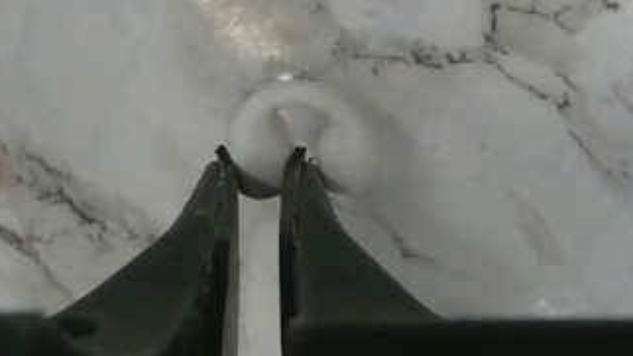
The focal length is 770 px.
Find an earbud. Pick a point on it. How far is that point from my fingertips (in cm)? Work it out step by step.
Where the fingertips would meet: at (266, 183), depth ≈ 14.9 cm
Earbud: at (266, 124), depth ≈ 18.2 cm
Forward = object depth − fingertip depth = 18.2 − 14.9 = 3.3 cm
Right of the fingertips ≈ -0.1 cm
Down from the fingertips ≈ -0.9 cm
Total distance = √(forward² + right² + down²) = √(3.3² + (-0.1)² + (-0.9)²) = 3.4 cm
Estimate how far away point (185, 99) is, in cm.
18.7
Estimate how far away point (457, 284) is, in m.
0.180
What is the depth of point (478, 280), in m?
0.179
